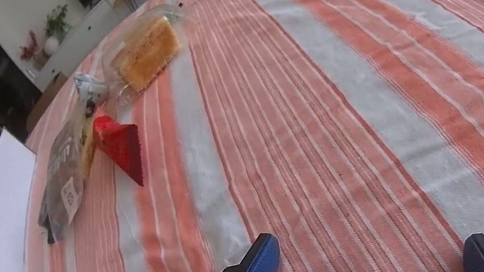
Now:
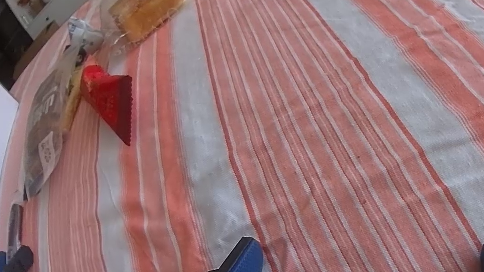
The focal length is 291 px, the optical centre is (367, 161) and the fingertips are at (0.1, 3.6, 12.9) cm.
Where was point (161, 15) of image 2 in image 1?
[159, 64]
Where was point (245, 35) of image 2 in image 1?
[235, 74]
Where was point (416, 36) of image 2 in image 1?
[388, 52]
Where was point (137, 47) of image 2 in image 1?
[141, 96]
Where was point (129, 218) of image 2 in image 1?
[148, 250]
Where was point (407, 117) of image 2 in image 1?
[383, 131]
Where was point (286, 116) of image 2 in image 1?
[275, 145]
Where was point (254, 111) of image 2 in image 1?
[247, 144]
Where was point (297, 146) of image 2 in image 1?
[286, 171]
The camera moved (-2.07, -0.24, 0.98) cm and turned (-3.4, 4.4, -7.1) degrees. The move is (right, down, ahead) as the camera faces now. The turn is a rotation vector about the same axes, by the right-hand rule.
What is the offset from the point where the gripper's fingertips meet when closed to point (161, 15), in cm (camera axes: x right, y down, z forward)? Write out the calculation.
In image 1: (159, 64)
Lens distortion: too large to triangulate
Estimated depth ≈ 19.0 cm
Right of the camera ≈ -18.8 cm
Down from the camera ≈ -13.3 cm
From the fingertips = (right, down, depth) − fingertips = (-18.8, -13.3, 19.0) − (0.1, 3.6, 12.9) = (-18.9, -16.9, 6.1) cm
Is that point where the fingertips would close? no
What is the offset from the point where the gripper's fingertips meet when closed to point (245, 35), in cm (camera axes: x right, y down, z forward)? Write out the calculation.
In image 1: (235, 74)
Lens distortion: noticeable, but triangulation still works here
Without the rotation = (235, 74) rotated by (3.4, -4.4, 7.1) degrees = (218, 33)
Parallax in x = 218 − 245 = -27 px
Pixels from centre = 218 − 367 = -149 px
Depth = (focal length × move right − pixels from centre × move ahead) / parallax = (291 × (-2.07) − (-149) × 0.98) / (-27) = (-602.37 − (-146.02)) / (-27) = -456.35 / (-27) = 16.9 cm
Right of the camera ≈ -8.2 cm
Down from the camera ≈ -8.4 cm
From the fingertips = (right, down, depth) − fingertips = (-8.2, -8.4, 16.9) − (0.1, 3.6, 12.9) = (-8.3, -12.0, 4.0) cm
Is that point where the fingertips would close? no
